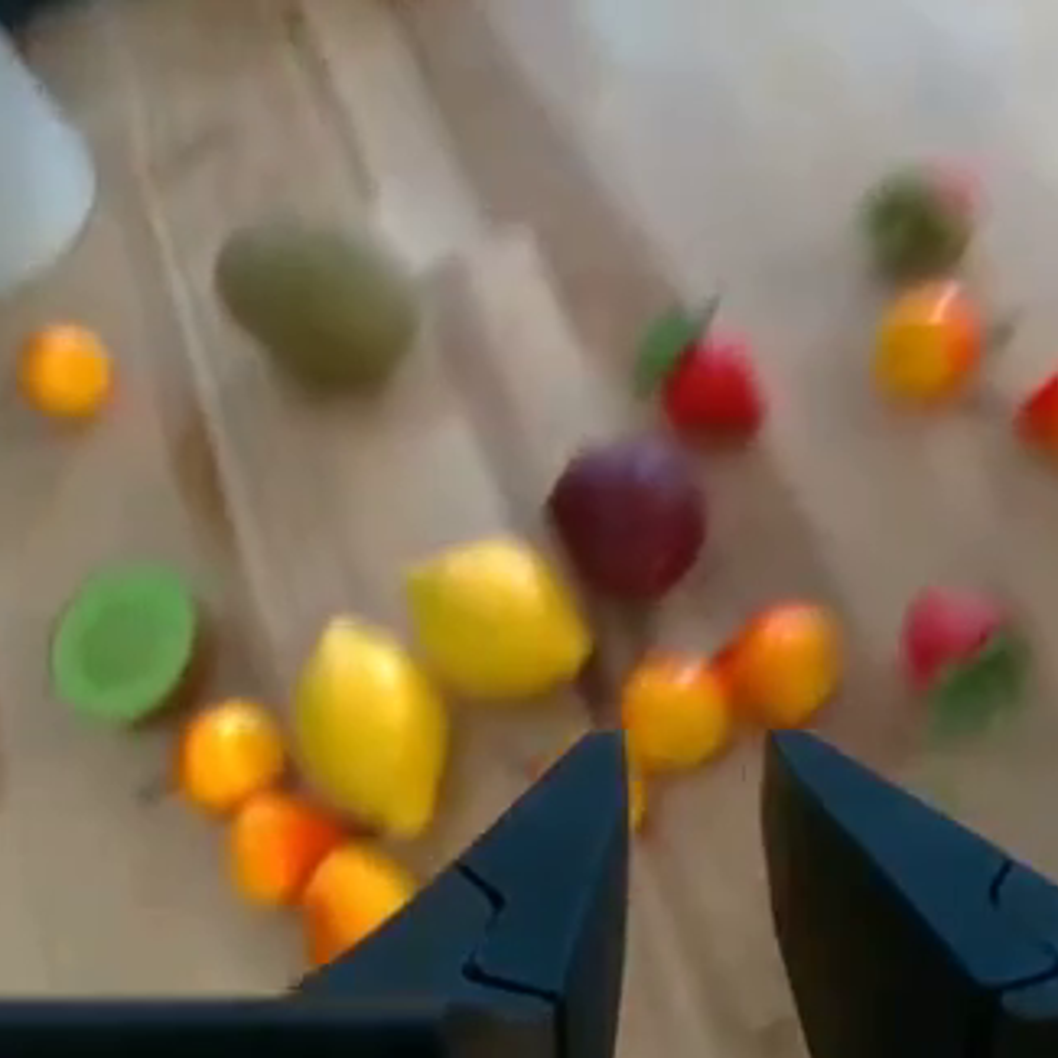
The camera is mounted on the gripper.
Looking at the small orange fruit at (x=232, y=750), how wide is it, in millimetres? About 31mm.
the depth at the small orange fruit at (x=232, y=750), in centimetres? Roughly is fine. Its depth is about 30cm.
